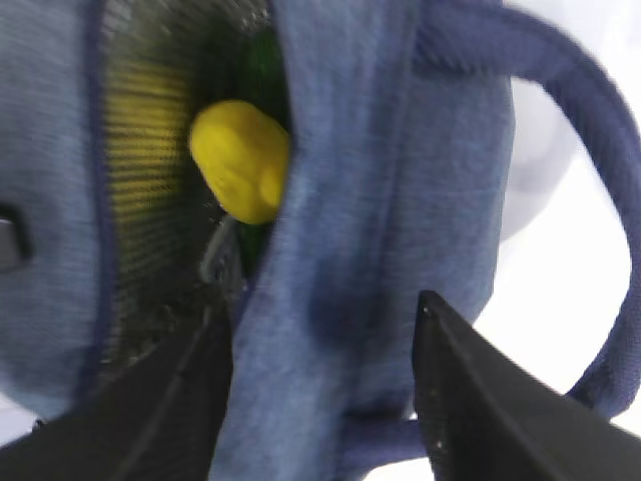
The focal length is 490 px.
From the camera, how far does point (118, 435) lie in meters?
0.065

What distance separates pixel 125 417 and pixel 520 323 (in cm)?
23.9

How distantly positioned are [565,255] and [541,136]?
0.204 feet

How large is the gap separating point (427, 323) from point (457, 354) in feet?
0.052

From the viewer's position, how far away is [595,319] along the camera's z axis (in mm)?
245

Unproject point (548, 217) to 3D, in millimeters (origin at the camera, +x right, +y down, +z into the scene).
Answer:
(117, -2, 257)

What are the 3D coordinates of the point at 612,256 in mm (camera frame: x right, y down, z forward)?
(140, 16, 240)

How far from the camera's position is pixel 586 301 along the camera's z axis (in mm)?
247

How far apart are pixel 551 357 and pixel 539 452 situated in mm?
220

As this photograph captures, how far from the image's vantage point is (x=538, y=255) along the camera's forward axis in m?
0.261

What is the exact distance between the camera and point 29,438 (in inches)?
2.55

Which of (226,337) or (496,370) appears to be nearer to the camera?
(496,370)

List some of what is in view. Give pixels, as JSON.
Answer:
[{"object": "cucumber", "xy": [262, 65]}]

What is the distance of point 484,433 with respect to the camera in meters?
0.073

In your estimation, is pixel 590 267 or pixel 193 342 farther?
pixel 590 267

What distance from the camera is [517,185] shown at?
0.871 ft

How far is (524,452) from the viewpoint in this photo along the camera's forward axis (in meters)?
0.061

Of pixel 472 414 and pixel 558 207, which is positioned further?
pixel 558 207
